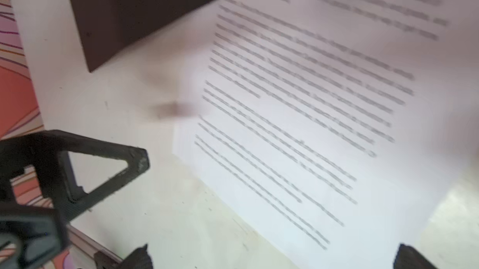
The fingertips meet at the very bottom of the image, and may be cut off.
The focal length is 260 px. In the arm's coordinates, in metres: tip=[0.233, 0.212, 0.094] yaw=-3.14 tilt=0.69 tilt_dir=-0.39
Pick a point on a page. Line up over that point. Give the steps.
Page: at (363, 61)
Going straight down, the gripper lands at: (352, 174)
Offset right in the image ~ 0.002 m
Offset up in the image ~ 0.065 m
Image right, in the arm's axes = (cos(yaw), sin(yaw)) = (cos(-3.14), sin(-3.14)) = (-1.000, -0.002)
Image up, in the arm's axes = (-sin(yaw), cos(yaw)) = (0.002, -1.000)
Move = offset right * image right + offset up * image up = 0.002 * (-1.000, -0.002) + 0.065 * (0.002, -1.000) = (-0.002, -0.065) m
Goal = tip + move = (0.233, 0.212) + (-0.002, -0.065) = (0.231, 0.147) m
Distance to move = sqrt((-0.002)**2 + (-0.065)**2) = 0.065 m
Lined up before moving (within 0.02 m)? 0.065 >= 0.02, so no
